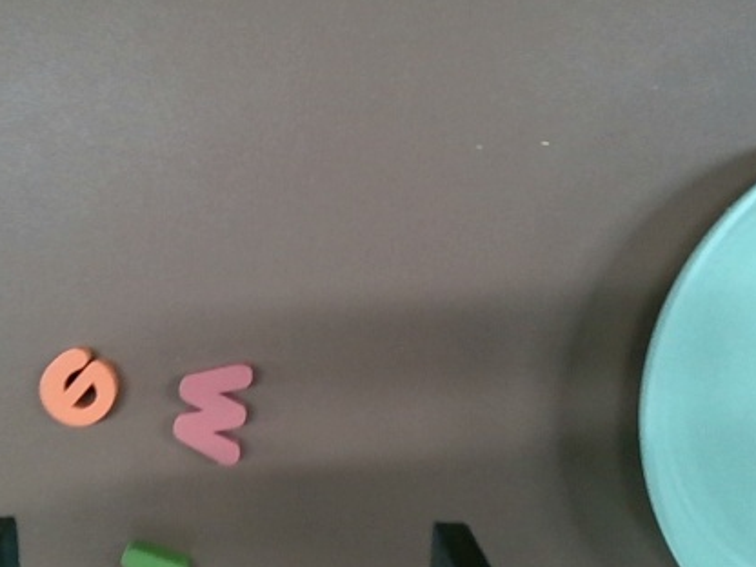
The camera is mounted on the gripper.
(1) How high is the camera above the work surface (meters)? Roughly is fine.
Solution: around 0.25 metres
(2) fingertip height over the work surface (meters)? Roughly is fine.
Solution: around 0.09 metres
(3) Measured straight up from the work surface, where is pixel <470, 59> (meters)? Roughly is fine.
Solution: around 0.00 metres
